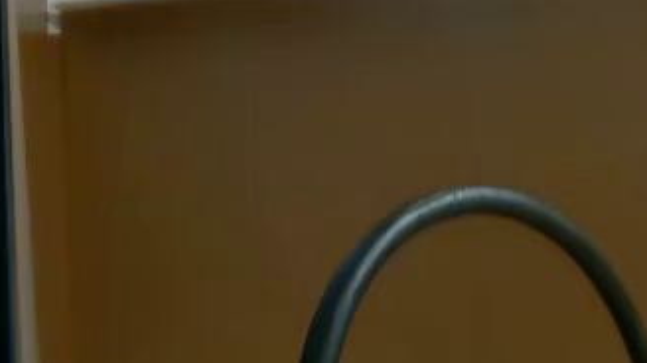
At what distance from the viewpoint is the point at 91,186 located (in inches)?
19.51

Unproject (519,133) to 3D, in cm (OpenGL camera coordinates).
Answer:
(10.0, 2.4, -32.6)

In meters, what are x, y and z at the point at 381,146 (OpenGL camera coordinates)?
(0.033, 0.020, -0.368)

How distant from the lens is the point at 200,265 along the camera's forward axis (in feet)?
1.464

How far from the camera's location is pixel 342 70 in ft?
1.234

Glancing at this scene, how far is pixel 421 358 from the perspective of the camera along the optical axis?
36.6cm

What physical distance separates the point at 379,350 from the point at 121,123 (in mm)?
250

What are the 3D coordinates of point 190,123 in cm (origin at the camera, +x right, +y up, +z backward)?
(-9.1, 4.0, -43.9)

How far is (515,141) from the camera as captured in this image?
0.327 metres

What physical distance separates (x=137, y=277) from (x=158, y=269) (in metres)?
0.025

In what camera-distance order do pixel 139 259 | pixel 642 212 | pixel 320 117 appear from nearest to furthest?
pixel 642 212 → pixel 320 117 → pixel 139 259

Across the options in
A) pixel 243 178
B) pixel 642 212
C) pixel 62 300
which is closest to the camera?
pixel 642 212

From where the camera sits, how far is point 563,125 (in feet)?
1.033

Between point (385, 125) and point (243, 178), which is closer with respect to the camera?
point (385, 125)

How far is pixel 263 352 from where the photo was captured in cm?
42.5

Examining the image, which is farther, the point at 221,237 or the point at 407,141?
the point at 221,237

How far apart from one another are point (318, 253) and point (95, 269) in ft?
0.679

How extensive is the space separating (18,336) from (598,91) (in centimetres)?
50.3

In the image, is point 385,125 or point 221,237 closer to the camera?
point 385,125

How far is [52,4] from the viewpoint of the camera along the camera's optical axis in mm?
505

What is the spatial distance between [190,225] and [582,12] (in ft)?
0.924

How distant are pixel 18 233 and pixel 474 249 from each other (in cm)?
39.2

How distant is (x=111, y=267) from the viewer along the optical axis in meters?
0.493
